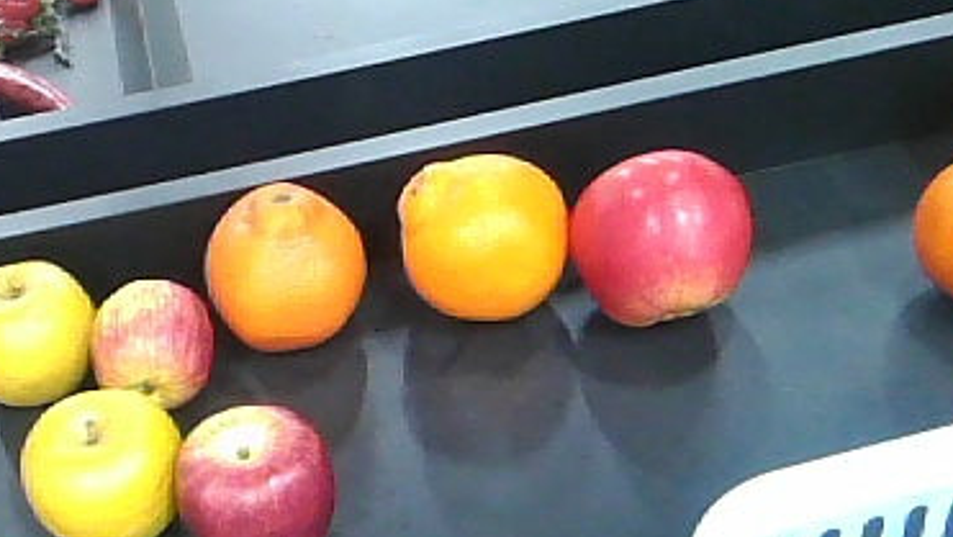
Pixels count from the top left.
Q: Tell me the width of the dark red apple @ (661, 229) in the real world.
(A) 24 millimetres
(B) 93 millimetres
(C) 12 millimetres
(D) 47 millimetres
A: B
Q: If you measured from the camera, would the brighter red apple @ (258, 489) or the red-and-yellow apple @ (155, 332) be closer?
(A) the brighter red apple
(B) the red-and-yellow apple
A: A
Q: What is the distance between the red-and-yellow apple @ (155, 332) and the dark red apple @ (661, 229), measured point to point?
(A) 268 millimetres
(B) 420 millimetres
A: A
